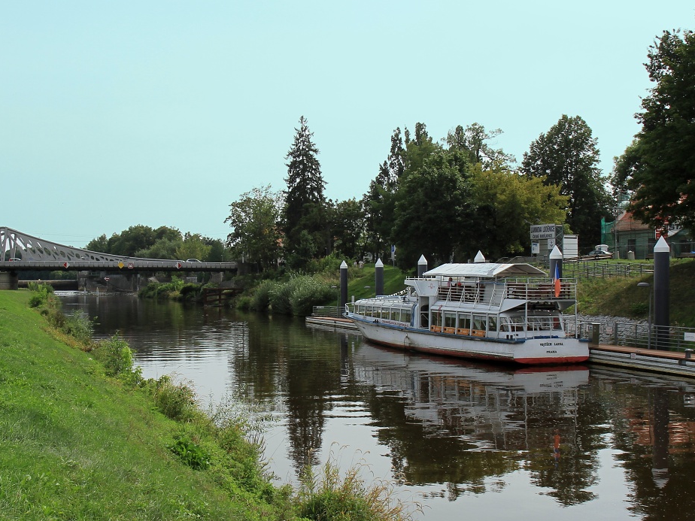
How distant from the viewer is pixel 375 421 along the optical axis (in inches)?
962

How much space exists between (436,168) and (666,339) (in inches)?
1419

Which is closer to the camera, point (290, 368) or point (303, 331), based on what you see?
point (290, 368)

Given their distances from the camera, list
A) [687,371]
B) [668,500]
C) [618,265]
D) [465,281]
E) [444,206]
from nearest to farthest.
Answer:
[668,500], [687,371], [465,281], [618,265], [444,206]

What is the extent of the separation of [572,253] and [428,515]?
43880mm

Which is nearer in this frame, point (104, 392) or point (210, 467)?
point (210, 467)

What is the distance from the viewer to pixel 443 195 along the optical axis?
65.5 m

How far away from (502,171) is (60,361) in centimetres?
5496

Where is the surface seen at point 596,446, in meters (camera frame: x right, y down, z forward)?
(7.43, 5.56, 21.15)

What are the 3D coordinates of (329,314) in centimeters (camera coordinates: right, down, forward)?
(-175, 531, 6796)

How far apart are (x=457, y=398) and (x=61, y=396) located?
18.0m

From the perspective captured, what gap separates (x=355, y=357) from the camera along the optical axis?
4279 cm

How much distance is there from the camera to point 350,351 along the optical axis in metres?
45.8

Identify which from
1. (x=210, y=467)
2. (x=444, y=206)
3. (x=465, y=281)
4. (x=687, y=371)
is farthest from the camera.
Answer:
(x=444, y=206)

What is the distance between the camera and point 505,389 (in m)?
31.1

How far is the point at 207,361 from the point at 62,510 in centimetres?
3228

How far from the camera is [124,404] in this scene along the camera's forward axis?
57.5ft

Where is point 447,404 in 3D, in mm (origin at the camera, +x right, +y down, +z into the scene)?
(3967, 5719, 27708)

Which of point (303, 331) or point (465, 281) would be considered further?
point (303, 331)

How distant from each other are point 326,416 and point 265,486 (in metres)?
11.0

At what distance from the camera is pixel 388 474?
18.0 meters

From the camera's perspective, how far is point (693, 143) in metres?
39.4

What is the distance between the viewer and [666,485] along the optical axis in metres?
17.4
